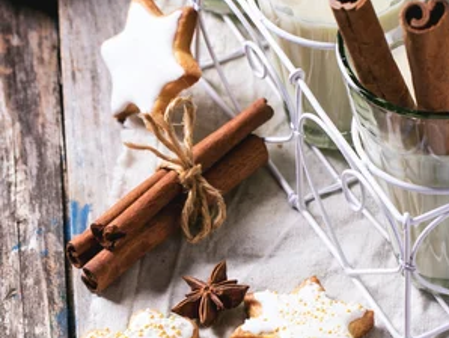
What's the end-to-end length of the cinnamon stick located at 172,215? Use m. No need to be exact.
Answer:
Estimated 0.09 m.
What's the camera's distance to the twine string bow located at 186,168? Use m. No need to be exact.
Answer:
About 0.73 m from the camera.
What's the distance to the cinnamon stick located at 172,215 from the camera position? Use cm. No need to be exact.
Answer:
Close to 74 cm.
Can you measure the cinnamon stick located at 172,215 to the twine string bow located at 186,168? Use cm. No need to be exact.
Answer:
My estimate is 2 cm.
